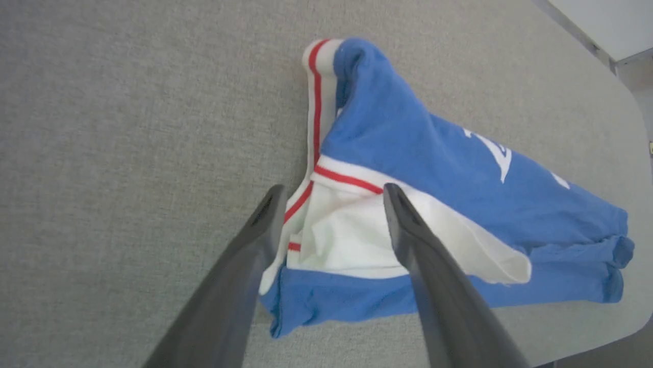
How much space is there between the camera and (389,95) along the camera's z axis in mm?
140

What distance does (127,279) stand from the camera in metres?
0.128

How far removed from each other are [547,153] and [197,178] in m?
0.354

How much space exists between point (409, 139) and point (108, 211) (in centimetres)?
17.4

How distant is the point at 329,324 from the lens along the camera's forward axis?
17.0cm

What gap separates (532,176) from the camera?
0.744ft

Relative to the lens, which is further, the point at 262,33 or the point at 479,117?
the point at 479,117

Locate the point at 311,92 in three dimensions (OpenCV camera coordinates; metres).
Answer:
(-0.009, -0.052, 0.158)

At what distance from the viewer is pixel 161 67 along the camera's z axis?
139 mm

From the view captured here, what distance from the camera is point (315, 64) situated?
142 millimetres

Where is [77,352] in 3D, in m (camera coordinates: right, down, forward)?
(-0.130, 0.094, 0.119)

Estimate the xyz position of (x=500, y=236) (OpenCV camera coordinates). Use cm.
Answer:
(15.5, 5.6, 21.4)

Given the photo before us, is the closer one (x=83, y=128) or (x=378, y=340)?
(x=83, y=128)

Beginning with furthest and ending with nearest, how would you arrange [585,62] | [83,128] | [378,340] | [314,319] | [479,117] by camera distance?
[585,62]
[479,117]
[378,340]
[314,319]
[83,128]

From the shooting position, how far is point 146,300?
0.429ft

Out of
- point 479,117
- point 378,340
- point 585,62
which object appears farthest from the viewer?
point 585,62

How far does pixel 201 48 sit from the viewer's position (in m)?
0.147

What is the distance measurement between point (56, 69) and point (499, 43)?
0.371 m

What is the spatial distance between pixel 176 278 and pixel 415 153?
16.1 centimetres

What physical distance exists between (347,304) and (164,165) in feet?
0.456

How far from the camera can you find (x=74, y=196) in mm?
120

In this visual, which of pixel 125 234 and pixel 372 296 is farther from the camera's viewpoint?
pixel 372 296

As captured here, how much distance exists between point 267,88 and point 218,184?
0.068 m
